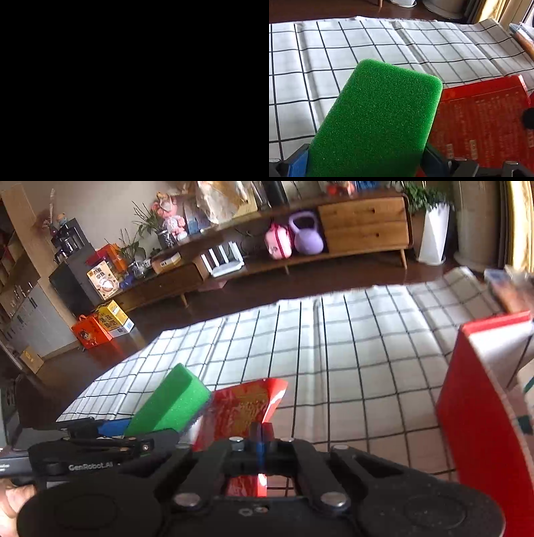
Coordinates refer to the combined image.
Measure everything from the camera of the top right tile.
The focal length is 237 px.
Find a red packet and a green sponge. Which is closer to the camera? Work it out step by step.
Red packet: pixel (479, 121), depth ~ 18.2 cm
Green sponge: pixel (375, 134), depth ~ 14.1 cm
Comparison: 14.1 < 18.2
Answer: green sponge
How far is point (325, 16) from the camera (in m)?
1.378
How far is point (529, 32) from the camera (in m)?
0.477
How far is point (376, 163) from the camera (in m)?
0.130
